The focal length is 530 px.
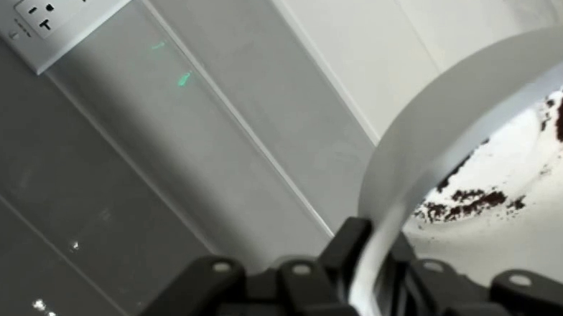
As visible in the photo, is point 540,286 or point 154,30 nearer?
point 540,286

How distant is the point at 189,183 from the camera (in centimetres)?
51.0

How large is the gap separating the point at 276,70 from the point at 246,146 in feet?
0.270

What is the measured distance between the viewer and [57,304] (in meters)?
0.470

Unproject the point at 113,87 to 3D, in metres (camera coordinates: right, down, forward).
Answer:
(-0.154, -0.064, 0.485)

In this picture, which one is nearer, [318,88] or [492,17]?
[492,17]

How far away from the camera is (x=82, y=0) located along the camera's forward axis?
474mm

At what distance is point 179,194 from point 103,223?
0.076 m

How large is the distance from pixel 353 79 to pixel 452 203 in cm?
35.8

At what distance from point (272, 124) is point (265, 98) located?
0.088 ft

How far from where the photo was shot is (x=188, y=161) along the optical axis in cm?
50.9

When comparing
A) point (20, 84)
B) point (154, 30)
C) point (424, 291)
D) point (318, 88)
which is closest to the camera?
point (424, 291)

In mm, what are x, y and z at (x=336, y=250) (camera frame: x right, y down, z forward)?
(15, 25, 139)

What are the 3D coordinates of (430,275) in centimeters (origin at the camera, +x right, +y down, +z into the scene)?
(3.6, 2.9, 12.8)

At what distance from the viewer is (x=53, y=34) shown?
1.528ft

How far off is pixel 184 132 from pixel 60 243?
0.504ft

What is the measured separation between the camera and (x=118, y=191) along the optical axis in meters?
0.487

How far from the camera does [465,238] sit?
225 mm

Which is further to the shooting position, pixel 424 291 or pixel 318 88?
pixel 318 88

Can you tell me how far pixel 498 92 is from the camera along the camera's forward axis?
5.18 inches

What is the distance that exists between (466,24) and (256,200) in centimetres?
26.1

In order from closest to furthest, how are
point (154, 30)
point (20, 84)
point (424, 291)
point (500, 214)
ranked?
point (424, 291)
point (500, 214)
point (20, 84)
point (154, 30)

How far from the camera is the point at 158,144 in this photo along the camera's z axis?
19.64 inches
